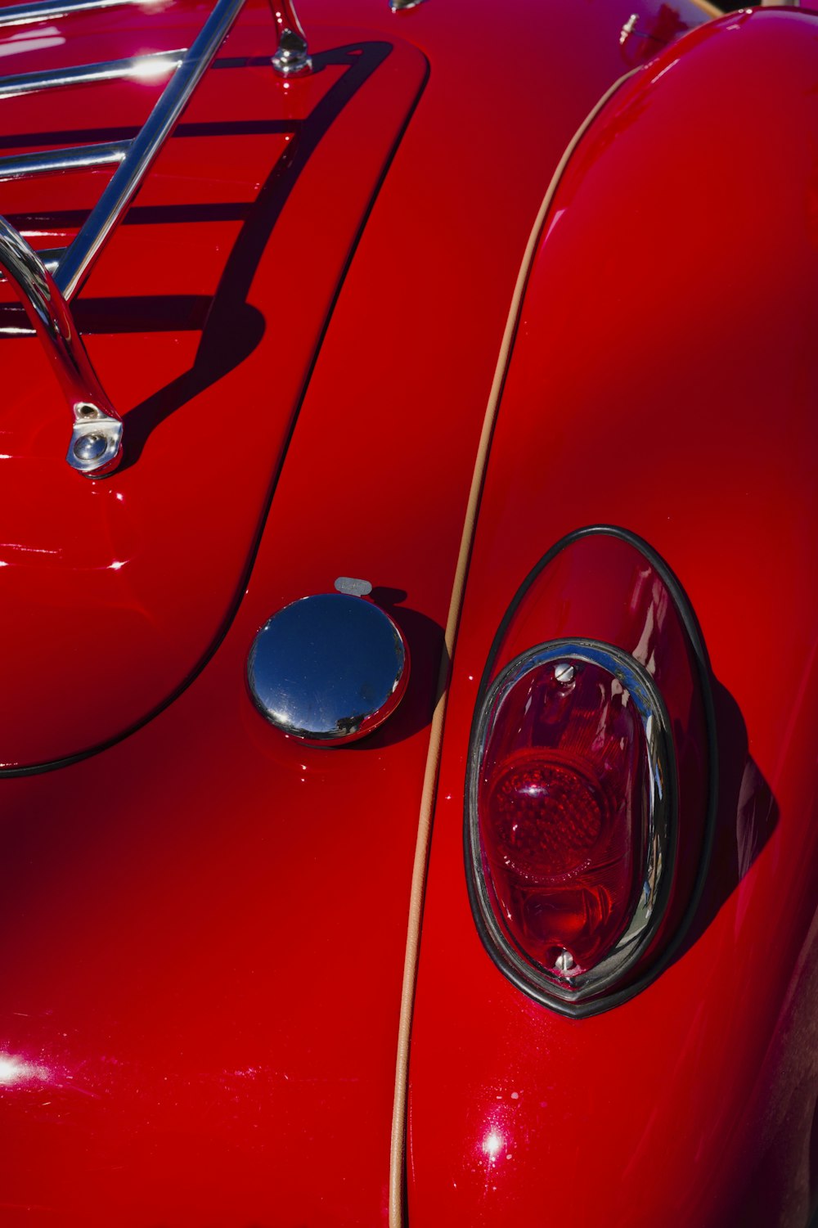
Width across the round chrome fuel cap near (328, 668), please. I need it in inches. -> Around 2.5 in.
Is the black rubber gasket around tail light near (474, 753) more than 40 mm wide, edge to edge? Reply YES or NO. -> YES.
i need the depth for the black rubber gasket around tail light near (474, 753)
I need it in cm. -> Around 57.5 cm.
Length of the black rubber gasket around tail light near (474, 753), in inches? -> Around 6.9 in.
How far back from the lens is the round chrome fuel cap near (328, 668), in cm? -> Around 59.7 cm.
